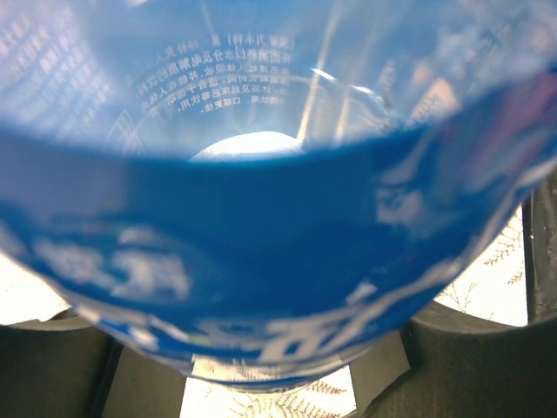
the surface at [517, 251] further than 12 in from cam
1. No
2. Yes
1

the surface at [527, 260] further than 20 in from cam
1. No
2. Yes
1

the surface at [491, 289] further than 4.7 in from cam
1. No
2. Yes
2

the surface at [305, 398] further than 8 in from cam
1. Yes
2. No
1

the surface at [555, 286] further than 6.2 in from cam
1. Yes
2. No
1

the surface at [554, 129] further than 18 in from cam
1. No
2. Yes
1

